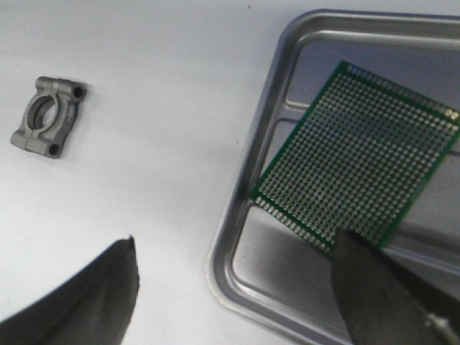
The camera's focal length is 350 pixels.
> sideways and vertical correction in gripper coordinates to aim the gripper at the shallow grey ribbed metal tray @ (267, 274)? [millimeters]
right: 15 mm, down: 34 mm
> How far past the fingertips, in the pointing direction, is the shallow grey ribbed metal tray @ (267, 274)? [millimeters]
37 mm
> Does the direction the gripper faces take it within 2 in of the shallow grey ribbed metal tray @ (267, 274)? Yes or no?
yes
